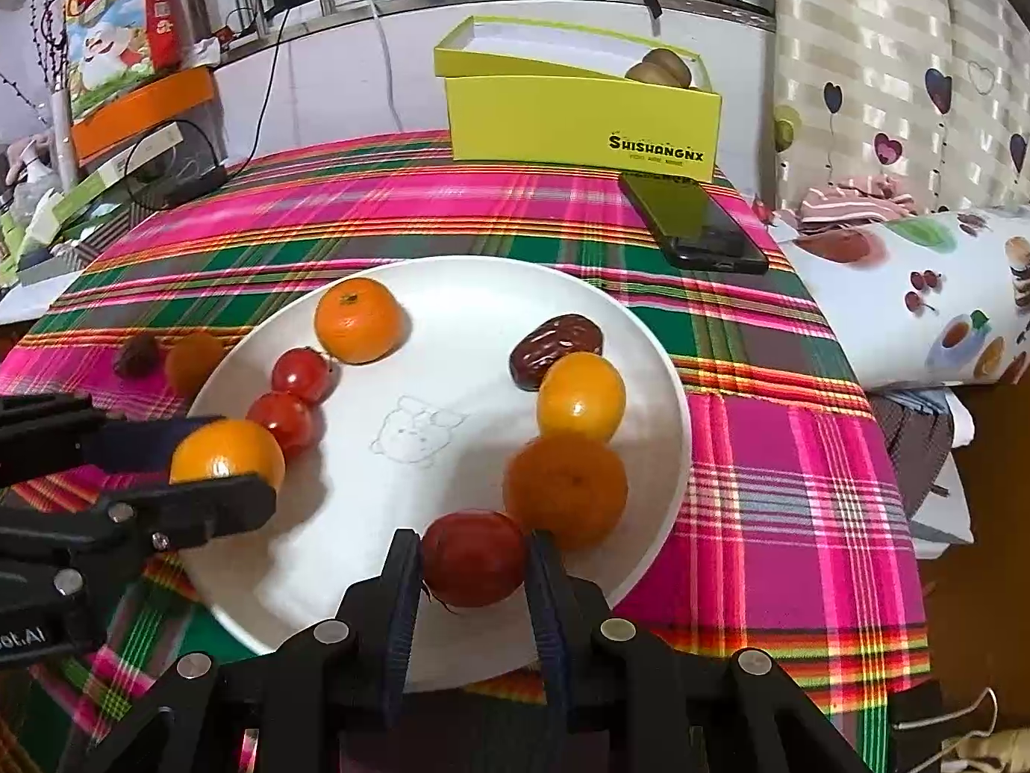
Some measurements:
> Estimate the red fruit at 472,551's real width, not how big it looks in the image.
About 2.6 centimeters
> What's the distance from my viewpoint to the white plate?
About 18.0 centimeters
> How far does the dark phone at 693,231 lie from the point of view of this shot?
About 26.8 centimeters
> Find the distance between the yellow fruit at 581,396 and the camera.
About 14.8 centimeters
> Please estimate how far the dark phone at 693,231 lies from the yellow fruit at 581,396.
About 20.9 centimeters
